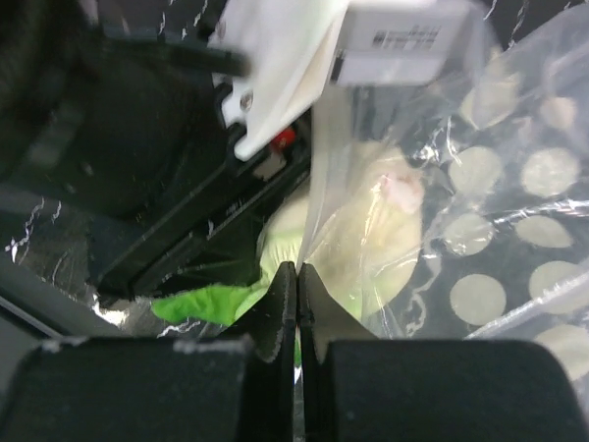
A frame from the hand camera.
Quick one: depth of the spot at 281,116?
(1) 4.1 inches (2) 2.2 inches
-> (1)
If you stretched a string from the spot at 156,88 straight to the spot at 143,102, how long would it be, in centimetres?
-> 0.6 centimetres
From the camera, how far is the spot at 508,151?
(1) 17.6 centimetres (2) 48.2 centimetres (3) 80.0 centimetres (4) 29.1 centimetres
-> (4)
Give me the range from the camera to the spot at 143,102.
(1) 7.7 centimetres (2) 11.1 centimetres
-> (2)
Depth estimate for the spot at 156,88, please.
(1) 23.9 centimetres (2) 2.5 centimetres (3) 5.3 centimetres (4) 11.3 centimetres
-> (4)
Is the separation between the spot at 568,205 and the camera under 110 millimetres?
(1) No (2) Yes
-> (1)
